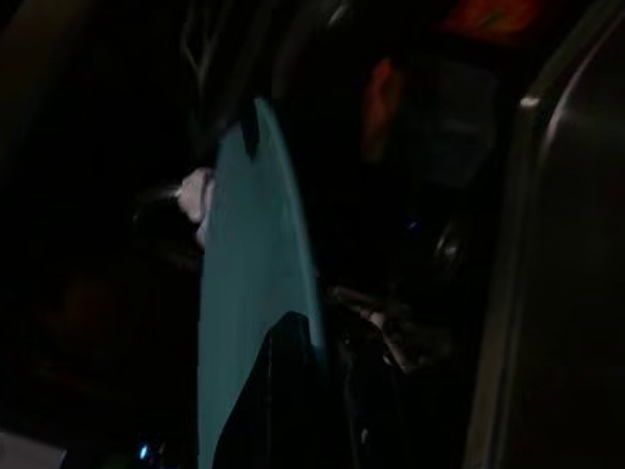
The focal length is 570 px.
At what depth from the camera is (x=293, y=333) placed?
8.9 centimetres

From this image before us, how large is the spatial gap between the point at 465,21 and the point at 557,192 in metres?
0.196

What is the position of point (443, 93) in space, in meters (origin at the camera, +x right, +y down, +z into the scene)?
(0.139, -0.152, 0.615)

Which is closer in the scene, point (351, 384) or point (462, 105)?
point (351, 384)

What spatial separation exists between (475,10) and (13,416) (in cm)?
60.5

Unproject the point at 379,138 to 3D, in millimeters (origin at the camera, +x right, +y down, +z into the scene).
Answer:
(70, -104, 605)

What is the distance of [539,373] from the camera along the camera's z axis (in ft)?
1.532

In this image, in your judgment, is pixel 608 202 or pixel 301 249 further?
pixel 608 202

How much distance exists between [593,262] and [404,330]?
6.92 inches

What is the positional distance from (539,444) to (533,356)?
0.070m

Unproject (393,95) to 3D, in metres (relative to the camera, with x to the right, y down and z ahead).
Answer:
(0.083, -0.146, 0.594)

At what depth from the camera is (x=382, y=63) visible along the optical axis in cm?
62.6

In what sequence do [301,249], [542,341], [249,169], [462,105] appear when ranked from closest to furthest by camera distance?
[301,249]
[249,169]
[542,341]
[462,105]

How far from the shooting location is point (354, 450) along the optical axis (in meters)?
0.068

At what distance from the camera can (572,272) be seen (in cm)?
50.3

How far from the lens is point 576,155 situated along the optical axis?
534mm

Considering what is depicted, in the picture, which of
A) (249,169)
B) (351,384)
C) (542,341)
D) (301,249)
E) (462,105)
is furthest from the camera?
(462,105)

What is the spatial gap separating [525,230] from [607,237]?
2.82 inches

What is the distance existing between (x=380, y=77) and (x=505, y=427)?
1.202ft

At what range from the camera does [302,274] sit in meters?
0.100

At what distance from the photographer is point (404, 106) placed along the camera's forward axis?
1.944 feet

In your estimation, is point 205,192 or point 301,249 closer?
point 301,249

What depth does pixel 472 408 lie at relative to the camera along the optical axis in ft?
1.538
